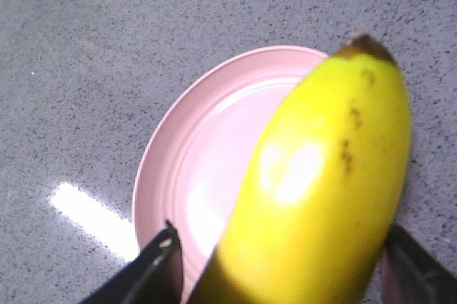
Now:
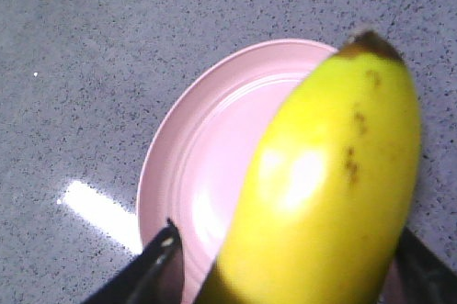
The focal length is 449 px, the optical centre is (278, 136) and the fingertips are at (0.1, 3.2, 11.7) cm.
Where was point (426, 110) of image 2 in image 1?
[415, 117]
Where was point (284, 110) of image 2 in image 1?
[287, 106]
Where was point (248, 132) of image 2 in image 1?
[244, 134]
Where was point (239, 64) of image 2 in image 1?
[236, 69]
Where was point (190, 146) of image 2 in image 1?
[187, 147]
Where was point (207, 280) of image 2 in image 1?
[207, 268]
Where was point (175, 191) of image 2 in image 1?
[170, 190]
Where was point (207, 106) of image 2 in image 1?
[204, 108]
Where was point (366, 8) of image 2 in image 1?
[360, 19]
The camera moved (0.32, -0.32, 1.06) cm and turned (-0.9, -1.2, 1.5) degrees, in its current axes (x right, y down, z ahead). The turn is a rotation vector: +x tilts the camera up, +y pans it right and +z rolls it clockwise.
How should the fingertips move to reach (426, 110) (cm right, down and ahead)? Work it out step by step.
Same point in image 1: (415, 117)
Lens distortion: small
Without the rotation = (415, 117) rotated by (0.9, 1.2, -1.5) degrees = (425, 106)
Parallax in y = 106 − 110 = -4 px, too small to triangulate
Depth by eye ≈ 27.9 cm
Right of the camera = (x − centre x) × depth ÷ focal length = (426 − 278) × 27.9 ÷ 449 = 9.2 cm
Down from the camera = (y − centre y) × depth ÷ focal length = (110 − 136) × 27.9 ÷ 449 = -1.6 cm
From the fingertips = (right, down, depth) − fingertips = (9.2, -1.6, 27.9) − (0.1, 3.2, 11.7) = (9.1, -4.8, 16.2) cm
Between the fingers? no
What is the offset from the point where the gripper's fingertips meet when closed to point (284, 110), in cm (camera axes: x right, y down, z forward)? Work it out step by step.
Same point in image 1: (287, 106)
Lens distortion: small
Without the rotation = (287, 106) rotated by (0.9, 1.2, -1.5) degrees = (296, 99)
Parallax in x = 296 − 284 = 12 px
Pixels from centre = 296 − 278 = 18 px
Depth = (focal length × move right − pixels from centre × move ahead) ÷ parallax = (449 × 0.32 − 18 × 1.06) ÷ 12 = (143.68 − 19.08) ÷ 12 = 124.6 ÷ 12 = 10.4 cm
Right of the camera = (x − centre x) × depth ÷ focal length = (284 − 278) × 10.4 ÷ 449 = 0.1 cm
Down from the camera = (y − centre y) × depth ÷ focal length = (110 − 136) × 10.4 ÷ 449 = -0.6 cm
From the fingertips = (right, down, depth) − fingertips = (0.1, -0.6, 10.4) − (0.1, 3.2, 11.7) = (0.0, -3.8, -1.3) cm
Between the fingers? no
